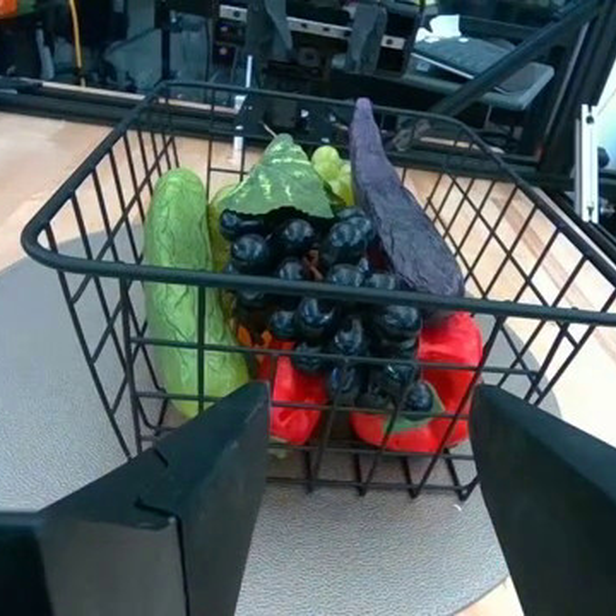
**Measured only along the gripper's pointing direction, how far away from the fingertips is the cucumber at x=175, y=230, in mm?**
Counting only the direction the gripper points, the cucumber at x=175, y=230 is ahead of the jaw tips by 189mm.

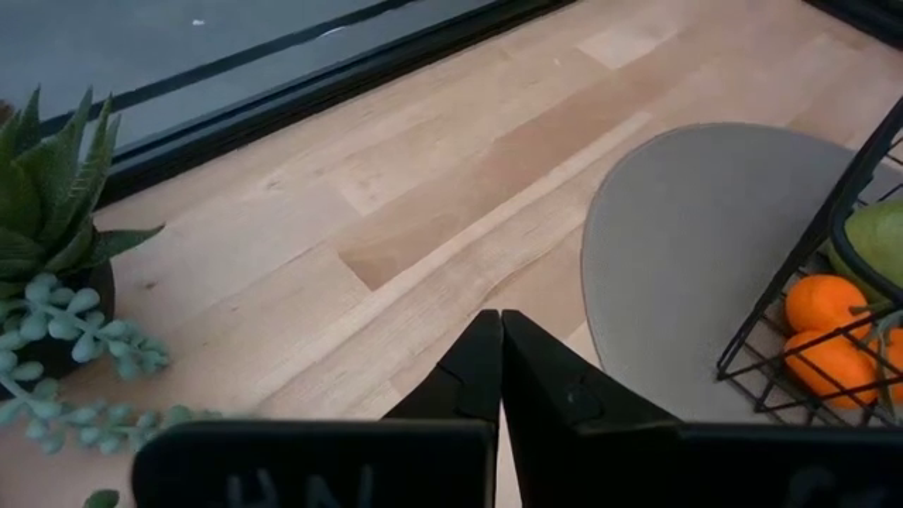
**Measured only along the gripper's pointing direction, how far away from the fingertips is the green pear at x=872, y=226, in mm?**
Counting only the direction the gripper points, the green pear at x=872, y=226 is ahead of the jaw tips by 171mm.

